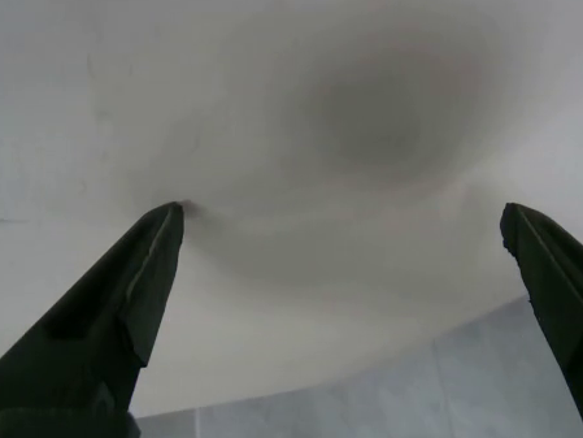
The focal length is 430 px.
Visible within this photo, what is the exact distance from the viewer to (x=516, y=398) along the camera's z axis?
1.848 ft

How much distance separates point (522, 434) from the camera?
0.550m

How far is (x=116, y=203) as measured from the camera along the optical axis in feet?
0.492

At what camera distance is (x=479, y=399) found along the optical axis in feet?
1.942

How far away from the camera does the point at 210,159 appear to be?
14.4 centimetres

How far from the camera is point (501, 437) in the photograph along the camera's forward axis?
1.854 feet

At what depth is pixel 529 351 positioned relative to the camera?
56.6cm

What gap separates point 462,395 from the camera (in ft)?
1.991
